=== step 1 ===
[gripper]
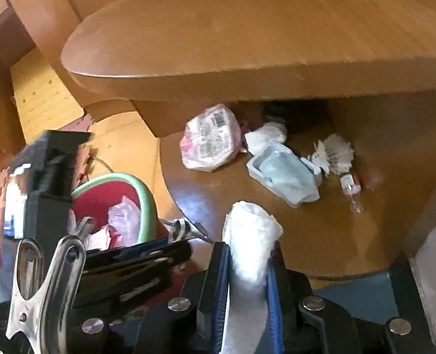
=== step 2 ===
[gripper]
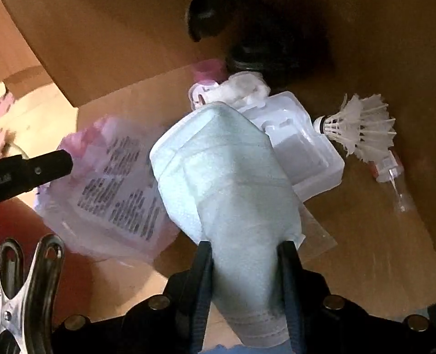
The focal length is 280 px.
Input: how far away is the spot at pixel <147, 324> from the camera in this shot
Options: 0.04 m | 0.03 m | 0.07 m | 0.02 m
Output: 0.07 m
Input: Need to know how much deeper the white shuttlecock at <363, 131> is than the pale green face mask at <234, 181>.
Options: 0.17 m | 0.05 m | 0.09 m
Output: 0.09 m
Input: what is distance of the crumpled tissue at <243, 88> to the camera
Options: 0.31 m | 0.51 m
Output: 0.31 m
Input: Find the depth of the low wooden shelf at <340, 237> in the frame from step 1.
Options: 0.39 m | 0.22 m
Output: 0.39 m
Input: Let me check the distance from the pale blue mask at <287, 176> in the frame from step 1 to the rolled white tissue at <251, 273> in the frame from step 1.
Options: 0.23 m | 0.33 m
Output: 0.33 m
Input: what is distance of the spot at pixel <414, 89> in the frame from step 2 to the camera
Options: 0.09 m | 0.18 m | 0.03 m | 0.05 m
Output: 0.18 m
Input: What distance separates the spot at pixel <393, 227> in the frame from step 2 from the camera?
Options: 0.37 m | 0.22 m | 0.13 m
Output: 0.22 m
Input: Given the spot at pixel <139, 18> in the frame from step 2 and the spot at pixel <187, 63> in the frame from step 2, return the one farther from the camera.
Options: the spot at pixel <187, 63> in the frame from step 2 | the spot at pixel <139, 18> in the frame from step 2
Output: the spot at pixel <187, 63> in the frame from step 2
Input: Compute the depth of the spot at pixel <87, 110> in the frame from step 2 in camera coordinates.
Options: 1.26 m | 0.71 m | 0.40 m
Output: 0.40 m
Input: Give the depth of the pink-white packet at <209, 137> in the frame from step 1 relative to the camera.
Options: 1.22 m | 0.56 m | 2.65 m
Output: 0.56 m
